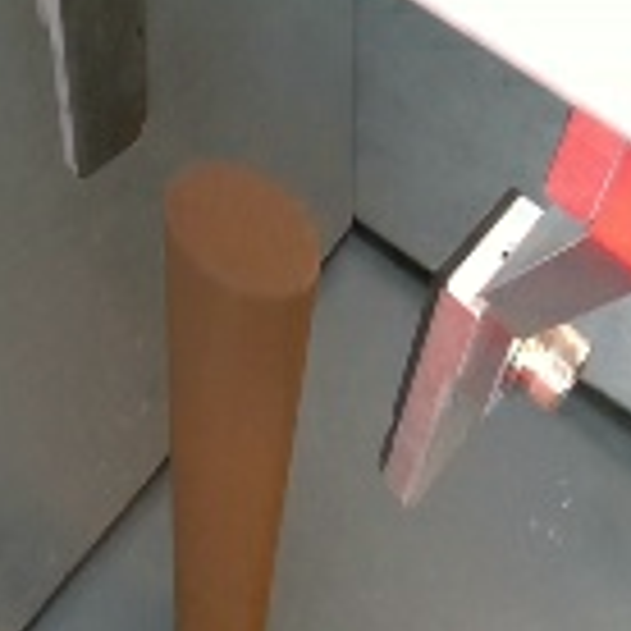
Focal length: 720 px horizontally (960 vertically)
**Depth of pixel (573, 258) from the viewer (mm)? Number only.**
99

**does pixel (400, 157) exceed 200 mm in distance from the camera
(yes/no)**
Yes

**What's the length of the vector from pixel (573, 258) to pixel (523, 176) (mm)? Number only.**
252

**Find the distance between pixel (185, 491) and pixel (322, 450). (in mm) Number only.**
124

